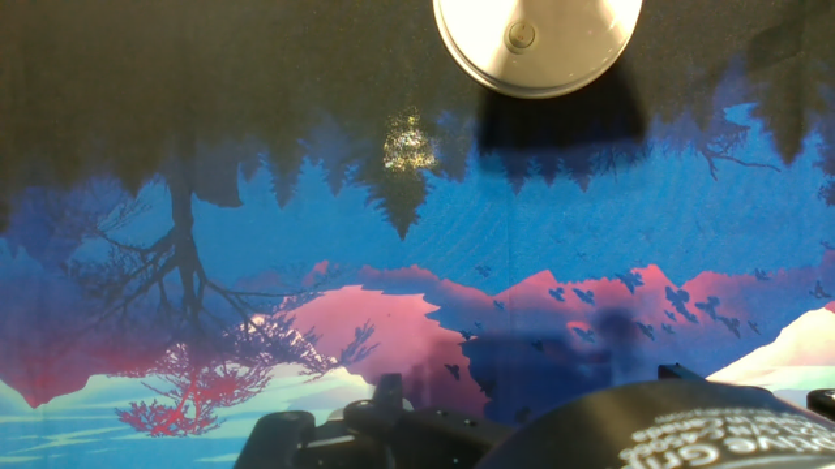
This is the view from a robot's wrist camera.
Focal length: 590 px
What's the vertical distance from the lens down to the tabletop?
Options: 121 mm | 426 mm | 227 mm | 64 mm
426 mm
